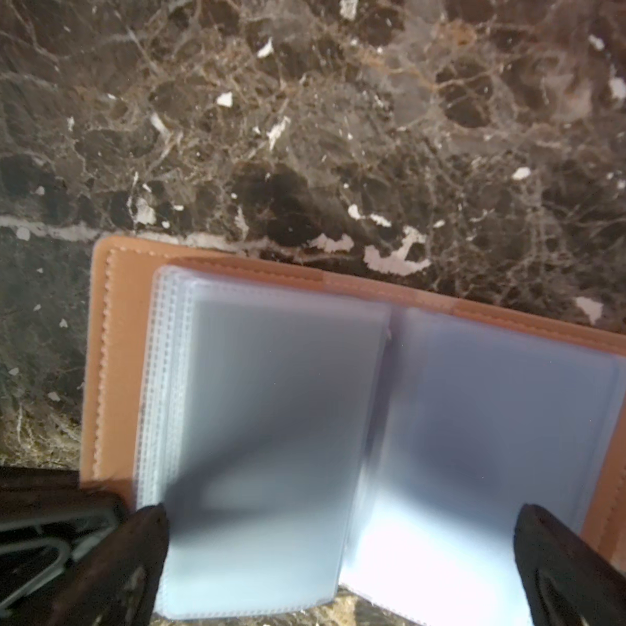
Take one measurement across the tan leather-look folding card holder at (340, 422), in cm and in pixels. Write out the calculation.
Actual size: about 9.6 cm
Opposite edges: (337, 587), (389, 284)
Size in the image = sqrt((389 - 337)^2 + (587 - 284)^2) = 307 px
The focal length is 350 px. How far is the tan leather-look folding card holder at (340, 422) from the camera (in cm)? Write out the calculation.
Distance from the camera = focal length * actual size / size in the image = 350 * 9.6 / 307 = 10.9 cm
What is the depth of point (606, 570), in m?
0.070
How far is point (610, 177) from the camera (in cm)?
9.6
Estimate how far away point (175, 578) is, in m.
0.101
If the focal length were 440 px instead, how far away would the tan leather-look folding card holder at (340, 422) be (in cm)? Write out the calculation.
Distance from the camera = focal length * actual size / size in the image = 440 * 9.6 / 307 = 13.8 cm
